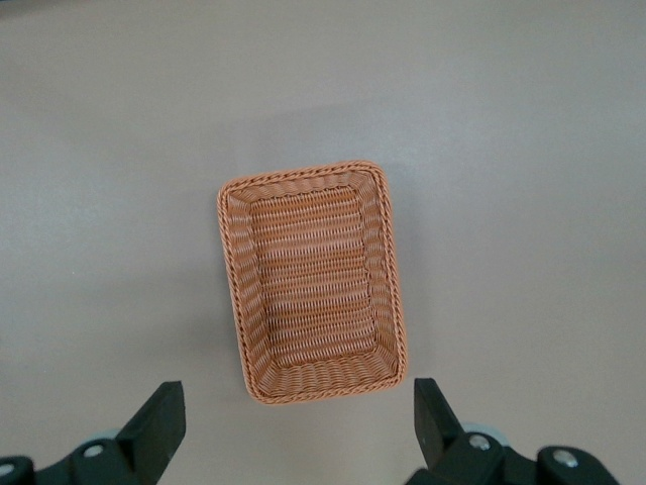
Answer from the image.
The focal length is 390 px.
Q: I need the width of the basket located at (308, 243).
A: 24.5 cm
